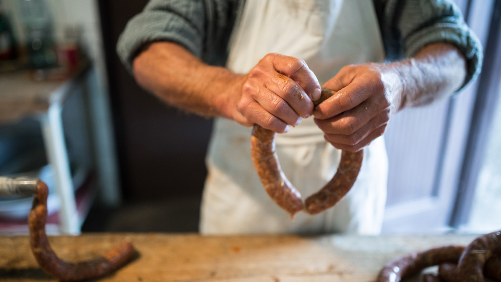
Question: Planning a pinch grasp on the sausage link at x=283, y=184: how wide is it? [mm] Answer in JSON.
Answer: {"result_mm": 140}

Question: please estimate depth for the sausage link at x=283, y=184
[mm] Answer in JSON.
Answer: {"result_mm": 626}

